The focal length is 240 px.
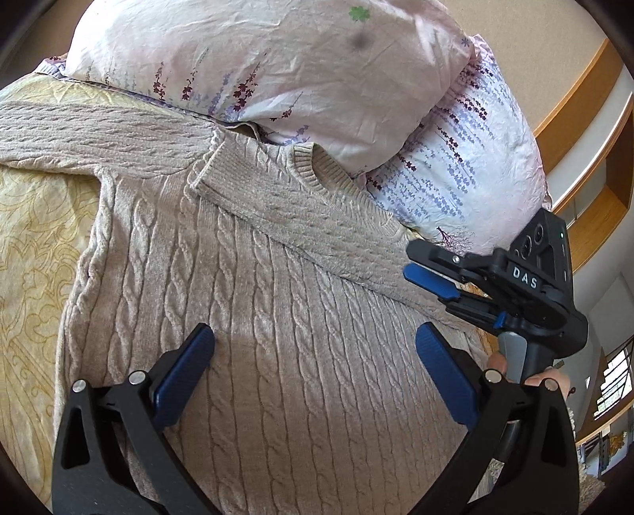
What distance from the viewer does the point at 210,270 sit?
0.122m

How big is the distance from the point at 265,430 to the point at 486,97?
1.667 ft

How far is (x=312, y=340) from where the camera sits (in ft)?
0.462

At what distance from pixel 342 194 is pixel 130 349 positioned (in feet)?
0.980

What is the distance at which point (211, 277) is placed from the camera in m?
0.120

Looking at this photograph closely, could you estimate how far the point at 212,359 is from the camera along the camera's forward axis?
97mm

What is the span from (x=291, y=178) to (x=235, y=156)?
2.83 inches

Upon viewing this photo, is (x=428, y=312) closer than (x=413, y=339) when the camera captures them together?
No

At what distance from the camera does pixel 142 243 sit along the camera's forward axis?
0.098 meters

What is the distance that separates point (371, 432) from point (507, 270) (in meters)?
0.121

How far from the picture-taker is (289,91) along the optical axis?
0.684ft

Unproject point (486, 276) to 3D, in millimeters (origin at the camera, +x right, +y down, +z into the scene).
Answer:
(92, 9, 108)

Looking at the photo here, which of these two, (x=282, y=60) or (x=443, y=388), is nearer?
(x=443, y=388)

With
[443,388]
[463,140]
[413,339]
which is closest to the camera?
[443,388]

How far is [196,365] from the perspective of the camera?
82 mm

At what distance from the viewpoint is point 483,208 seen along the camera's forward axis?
36.4 cm

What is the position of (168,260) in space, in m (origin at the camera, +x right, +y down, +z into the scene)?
(-0.073, 0.001, 0.105)
